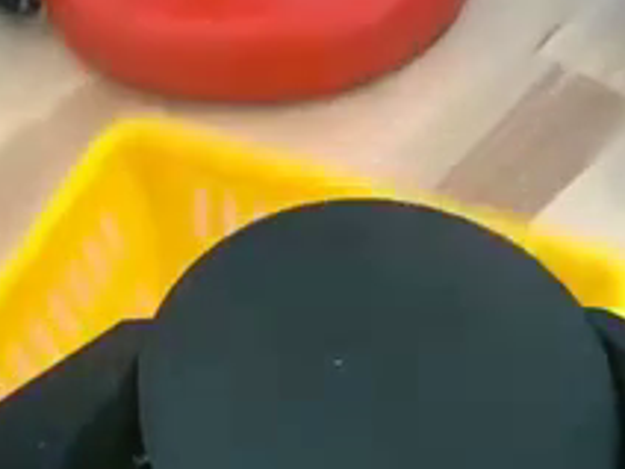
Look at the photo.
The round black cap seen at (190,458) is how far from the camera?
[A] 22 mm
[B] 11 mm
[C] 85 mm
[D] 43 mm
=> C
From the viewpoint of this shot, is the spot at (48,166) under 120 mm away?
[A] No
[B] Yes
=> A
how far between the round black cap seen at (190,458) and the spot at (499,290)
[A] 7 mm
[B] 16 mm
[C] 34 mm
[D] 74 mm
=> C
Is the spot at (116,222) in front of the spot at (299,355), as seen from the camera?
[A] Yes
[B] No
=> B
Which object, the spot at (187,148) or the spot at (499,290), has more distance to the camera?
[A] the spot at (499,290)
[B] the spot at (187,148)
=> B
Distance of the spot at (107,373) from the lens?
[A] 88 mm
[B] 18 mm
[C] 52 mm
[D] 30 mm
=> A
depth of the spot at (343,314)
[A] 51 mm
[B] 94 mm
=> B
